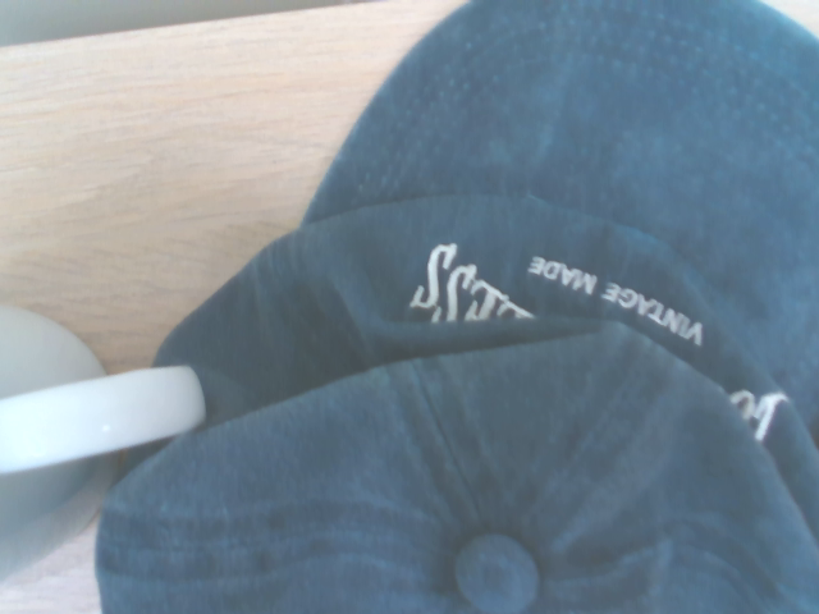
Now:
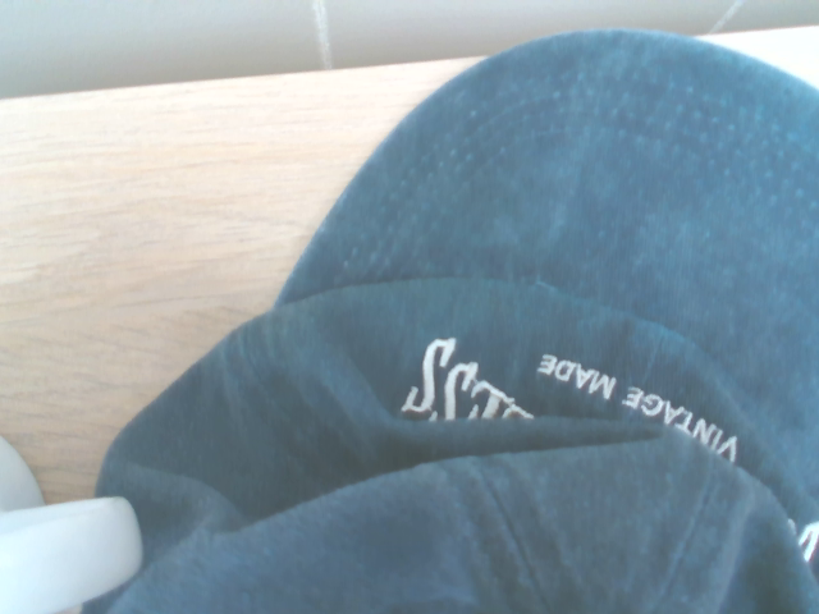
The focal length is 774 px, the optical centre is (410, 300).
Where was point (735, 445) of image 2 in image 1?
[700, 331]
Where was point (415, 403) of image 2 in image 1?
[421, 300]
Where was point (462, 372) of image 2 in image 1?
[462, 273]
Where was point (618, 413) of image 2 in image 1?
[598, 306]
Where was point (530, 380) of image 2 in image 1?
[522, 279]
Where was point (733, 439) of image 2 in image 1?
[699, 326]
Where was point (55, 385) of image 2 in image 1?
[119, 290]
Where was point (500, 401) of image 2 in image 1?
[496, 297]
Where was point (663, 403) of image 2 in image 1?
[637, 296]
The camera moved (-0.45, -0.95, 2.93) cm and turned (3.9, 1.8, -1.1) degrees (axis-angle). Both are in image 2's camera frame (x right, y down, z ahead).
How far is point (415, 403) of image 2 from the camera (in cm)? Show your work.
Same point in image 1: (421, 300)
Lens distortion: small
Corrected for the turn = (421, 300) rotated by (-3.9, -1.8, 1.1) degrees = (396, 353)
Parallax in y = 353 - 403 = -50 px
Pixels from centre = 353 - 300 = 53 px
Depth = (focal length × move down - pixels from centre × move ahead) / parallax = (774 × (-0.95) - 53 × 2.93) / (-50) = (-735.3 - 155.29) / (-50) = -890.59 / (-50) = 17.8 cm
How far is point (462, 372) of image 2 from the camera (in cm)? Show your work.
Same point in image 1: (462, 273)
Lens distortion: small
Corrected for the turn = (462, 273) rotated by (-3.9, -1.8, 1.1) degrees = (438, 326)
Parallax in y = 326 - 372 = -46 px
Pixels from centre = 326 - 300 = 26 px
Depth = (focal length × move down - pixels from centre × move ahead) / parallax = (774 × (-0.95) - 26 × 2.93) / (-46) = (-735.3 - 76.18) / (-46) = -811.48 / (-46) = 17.6 cm
